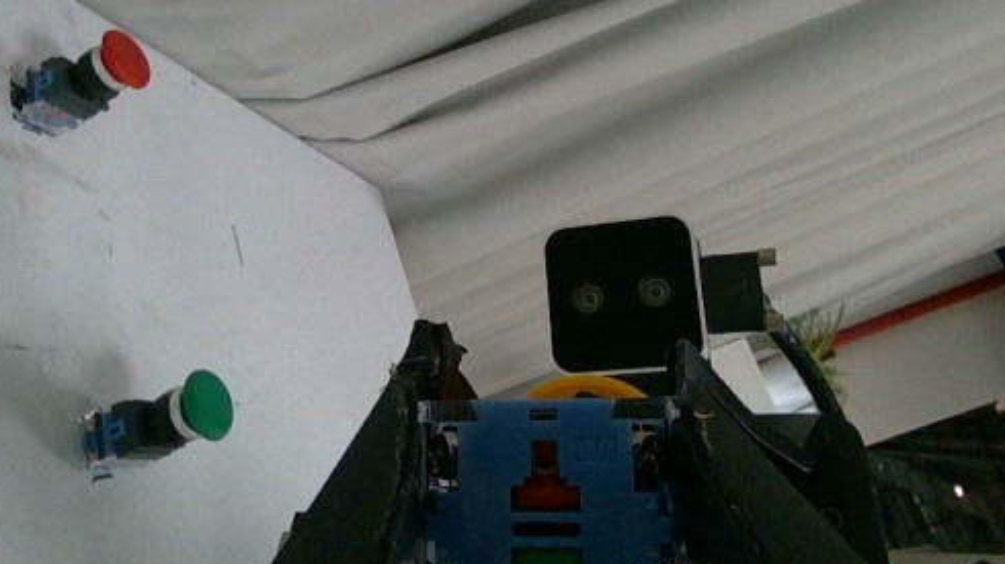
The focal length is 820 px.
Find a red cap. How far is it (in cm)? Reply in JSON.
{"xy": [122, 54], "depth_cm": 48.0}
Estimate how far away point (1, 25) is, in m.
0.50
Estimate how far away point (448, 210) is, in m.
1.10
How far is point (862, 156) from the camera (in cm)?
125.7
